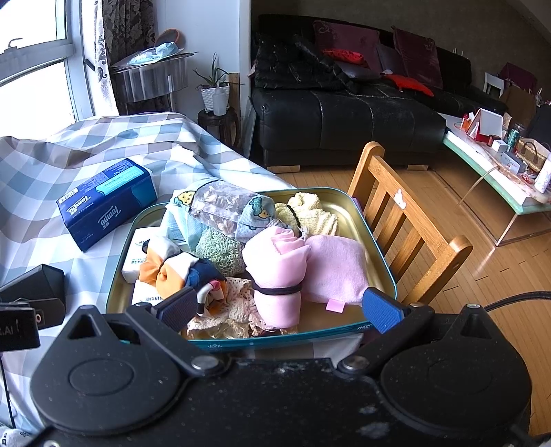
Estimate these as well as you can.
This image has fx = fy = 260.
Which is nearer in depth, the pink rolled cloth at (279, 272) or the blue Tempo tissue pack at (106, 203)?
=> the pink rolled cloth
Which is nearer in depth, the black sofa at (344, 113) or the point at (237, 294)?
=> the point at (237, 294)
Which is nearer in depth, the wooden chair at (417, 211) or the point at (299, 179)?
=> the wooden chair at (417, 211)
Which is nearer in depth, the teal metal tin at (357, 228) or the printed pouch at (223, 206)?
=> the printed pouch
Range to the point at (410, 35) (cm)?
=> about 176.8 cm
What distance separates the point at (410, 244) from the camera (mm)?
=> about 289 mm
